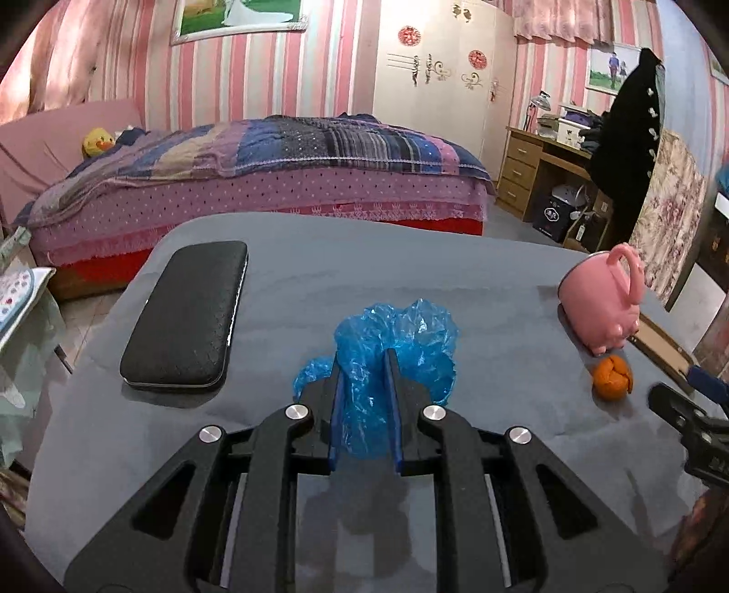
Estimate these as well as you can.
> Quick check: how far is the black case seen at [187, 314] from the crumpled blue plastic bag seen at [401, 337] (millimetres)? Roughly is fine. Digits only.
150
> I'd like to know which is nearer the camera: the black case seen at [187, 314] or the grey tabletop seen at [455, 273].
black case
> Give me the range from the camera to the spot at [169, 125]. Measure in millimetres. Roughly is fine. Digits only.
1883
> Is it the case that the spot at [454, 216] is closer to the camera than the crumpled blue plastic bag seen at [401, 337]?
No.
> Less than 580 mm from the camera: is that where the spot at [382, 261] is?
Yes.
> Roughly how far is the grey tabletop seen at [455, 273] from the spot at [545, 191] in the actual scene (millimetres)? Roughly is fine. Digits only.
2257
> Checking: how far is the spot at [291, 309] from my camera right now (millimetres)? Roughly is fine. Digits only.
203
